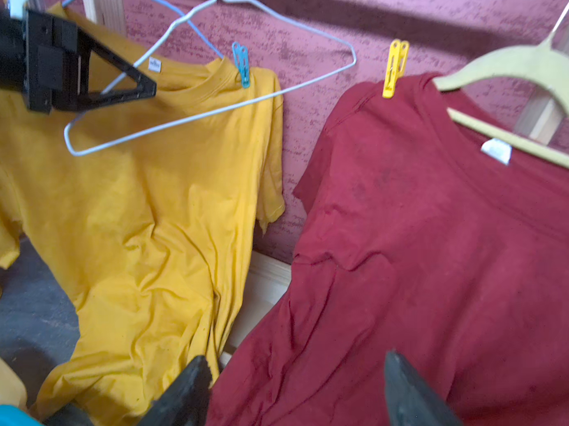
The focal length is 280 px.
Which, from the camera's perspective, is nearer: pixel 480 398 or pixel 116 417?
pixel 480 398

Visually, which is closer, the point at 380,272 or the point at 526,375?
the point at 526,375

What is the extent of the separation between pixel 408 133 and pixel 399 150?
22mm

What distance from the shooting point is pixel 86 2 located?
35.3 cm

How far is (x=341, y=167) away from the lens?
39.5 centimetres

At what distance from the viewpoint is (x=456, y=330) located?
0.910 feet

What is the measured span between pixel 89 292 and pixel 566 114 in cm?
66.0

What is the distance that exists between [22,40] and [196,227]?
0.323 m

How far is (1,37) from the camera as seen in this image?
20.2cm

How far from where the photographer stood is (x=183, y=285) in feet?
1.632

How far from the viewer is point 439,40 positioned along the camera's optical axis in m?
0.386

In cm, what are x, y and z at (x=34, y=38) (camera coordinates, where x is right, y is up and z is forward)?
(-17.2, 11.2, 19.7)

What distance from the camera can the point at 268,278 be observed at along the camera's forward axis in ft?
2.056

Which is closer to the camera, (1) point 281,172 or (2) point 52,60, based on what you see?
(2) point 52,60

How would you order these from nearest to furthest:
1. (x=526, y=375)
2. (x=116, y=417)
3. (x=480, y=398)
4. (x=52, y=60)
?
(x=52, y=60) → (x=526, y=375) → (x=480, y=398) → (x=116, y=417)

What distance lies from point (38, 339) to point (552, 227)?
0.704m

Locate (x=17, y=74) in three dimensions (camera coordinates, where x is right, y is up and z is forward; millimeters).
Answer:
(-198, 96, 213)

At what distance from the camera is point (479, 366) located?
10.62 inches

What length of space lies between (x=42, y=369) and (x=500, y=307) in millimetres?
620

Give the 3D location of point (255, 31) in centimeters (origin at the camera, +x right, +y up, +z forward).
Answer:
(-4.7, 28.4, 46.6)

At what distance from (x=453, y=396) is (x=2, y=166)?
0.566 meters

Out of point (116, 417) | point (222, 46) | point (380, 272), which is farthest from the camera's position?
point (222, 46)

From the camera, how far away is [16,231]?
390mm
